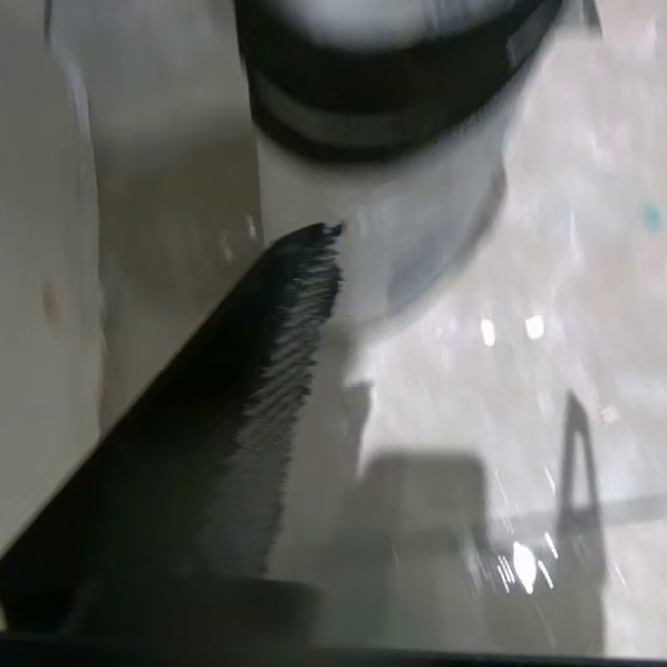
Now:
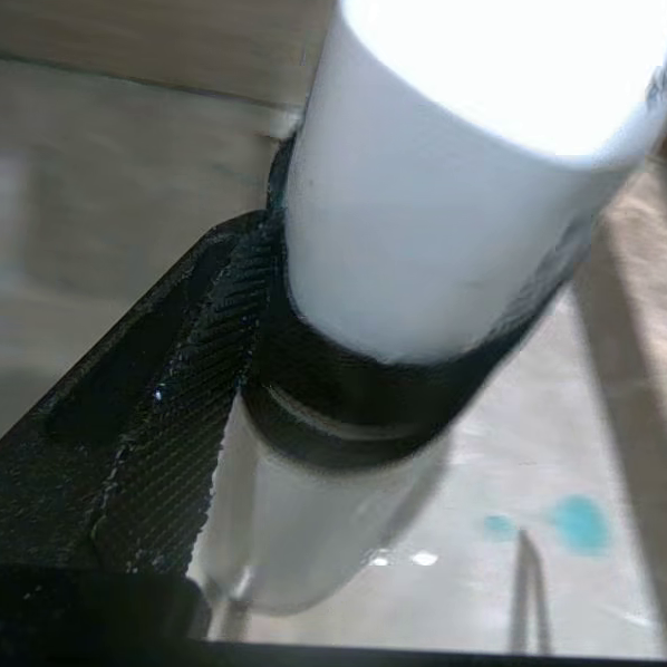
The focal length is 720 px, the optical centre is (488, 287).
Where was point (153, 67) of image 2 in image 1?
out of view
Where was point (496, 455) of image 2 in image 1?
[646, 155]
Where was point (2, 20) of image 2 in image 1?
out of view
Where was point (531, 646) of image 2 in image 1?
out of view
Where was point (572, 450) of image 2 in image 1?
out of view
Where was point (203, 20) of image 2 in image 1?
out of view
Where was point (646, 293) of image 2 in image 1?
out of view
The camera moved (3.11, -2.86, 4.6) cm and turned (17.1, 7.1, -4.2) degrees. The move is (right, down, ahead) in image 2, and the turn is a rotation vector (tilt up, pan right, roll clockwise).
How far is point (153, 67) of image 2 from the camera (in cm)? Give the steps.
Same point in image 1: out of view, so can't triangulate
Depth: about 36.7 cm
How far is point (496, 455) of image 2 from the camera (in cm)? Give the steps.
Same point in image 1: (646, 155)
Lens distortion: small
Corrected for the turn = (646, 155) rotated by (-17.1, -7.1, 4.2) degrees = (554, 381)
Disparity in y = 381 - 455 = -74 px
Pixels from centre = 381 - 287 = 94 px
Depth = (focal length * move down - pixels from centre * move ahead) / disparity = (720 * (-2.86) - 94 * 4.6) / (-74) = (-2059.2 - 432.4) / (-74) = -2491.6 / (-74) = 33.7 cm
